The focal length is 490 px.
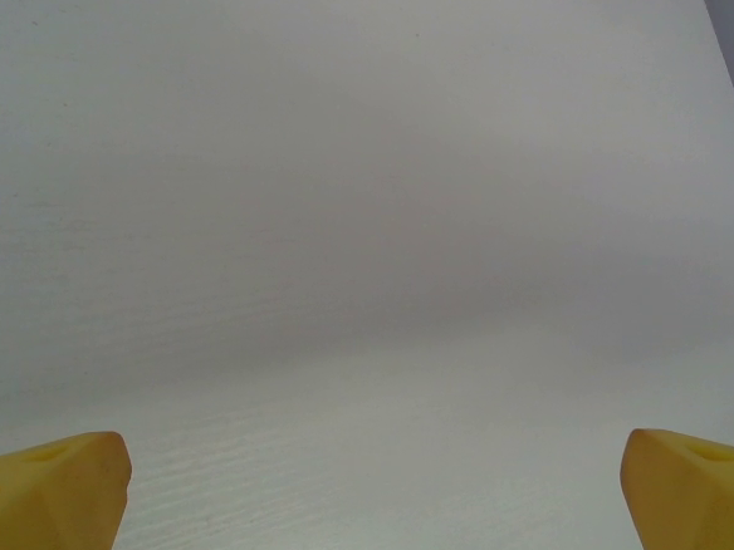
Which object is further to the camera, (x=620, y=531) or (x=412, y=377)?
(x=620, y=531)

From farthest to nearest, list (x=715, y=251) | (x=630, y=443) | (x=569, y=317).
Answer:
(x=715, y=251) > (x=569, y=317) > (x=630, y=443)

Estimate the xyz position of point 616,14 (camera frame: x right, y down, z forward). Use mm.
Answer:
(227, -238, 449)

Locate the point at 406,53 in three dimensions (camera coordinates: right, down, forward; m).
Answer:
(0.024, -0.133, 0.294)

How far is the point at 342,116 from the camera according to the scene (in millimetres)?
257

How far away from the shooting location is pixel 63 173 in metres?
0.179

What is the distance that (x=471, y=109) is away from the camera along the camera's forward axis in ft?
1.032

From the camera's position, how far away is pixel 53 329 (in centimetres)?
16.6

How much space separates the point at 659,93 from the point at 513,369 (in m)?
0.341

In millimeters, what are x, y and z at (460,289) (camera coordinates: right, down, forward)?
(52, 8, 273)

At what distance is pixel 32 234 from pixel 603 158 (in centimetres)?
37.6

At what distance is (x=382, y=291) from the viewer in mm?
244

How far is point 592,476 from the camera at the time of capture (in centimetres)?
28.7

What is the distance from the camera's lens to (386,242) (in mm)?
253

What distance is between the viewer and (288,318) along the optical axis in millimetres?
214

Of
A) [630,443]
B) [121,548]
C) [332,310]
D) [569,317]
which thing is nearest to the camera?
[630,443]

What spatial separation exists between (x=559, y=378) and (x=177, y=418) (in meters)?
0.221

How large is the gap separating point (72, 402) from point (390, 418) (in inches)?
5.14

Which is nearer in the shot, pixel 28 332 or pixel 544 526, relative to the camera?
pixel 28 332

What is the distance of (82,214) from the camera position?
179mm

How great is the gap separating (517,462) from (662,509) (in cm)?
19.3

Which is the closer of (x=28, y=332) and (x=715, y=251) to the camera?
(x=28, y=332)

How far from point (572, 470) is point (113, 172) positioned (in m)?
0.278
